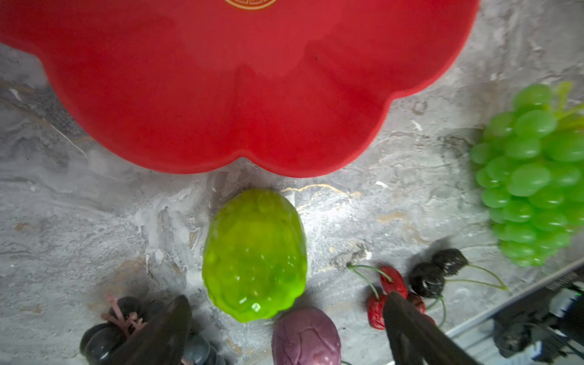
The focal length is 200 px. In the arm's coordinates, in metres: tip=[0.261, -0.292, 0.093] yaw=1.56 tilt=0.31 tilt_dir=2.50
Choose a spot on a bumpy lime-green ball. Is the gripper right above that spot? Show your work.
Bumpy lime-green ball: at (254, 256)
Where the gripper would land: (279, 288)
Error right in the picture ~ -0.012 m
Error up in the picture ~ 0.016 m
Picture right, in the arm's axes = (cos(yaw), sin(yaw)) = (cos(1.56), sin(1.56)) = (0.011, 1.000)
Picture up, in the arm's axes = (-sin(yaw), cos(yaw)) = (-1.000, 0.011)
Move = error right * picture right + error up * picture up = -0.012 * (0.011, 1.000) + 0.016 * (-1.000, 0.011) = (-0.016, -0.012) m
Target = tip + move = (0.261, -0.292) + (-0.016, -0.012) = (0.245, -0.304) m
Distance to move = sqrt((-0.016)**2 + (-0.012)**2) = 0.02000 m
Lined up (within 0.02 m)? 0.02000 >= 0.02, so no
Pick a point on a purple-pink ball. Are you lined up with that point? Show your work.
Purple-pink ball: at (305, 338)
Where the gripper would land: (279, 288)
Error right in the picture ~ 0.025 m
Error up in the picture ~ -0.069 m
Picture right, in the arm's axes = (cos(yaw), sin(yaw)) = (cos(1.56), sin(1.56)) = (0.011, 1.000)
Picture up, in the arm's axes = (-sin(yaw), cos(yaw)) = (-1.000, 0.011)
Move = error right * picture right + error up * picture up = 0.025 * (0.011, 1.000) + (-0.069) * (-1.000, 0.011) = (0.069, 0.024) m
Target = tip + move = (0.261, -0.292) + (0.069, 0.024) = (0.330, -0.268) m
Distance to move = sqrt(0.069**2 + 0.024**2) = 0.073 m
Lined up (within 0.02 m)? 0.073 >= 0.02, so no
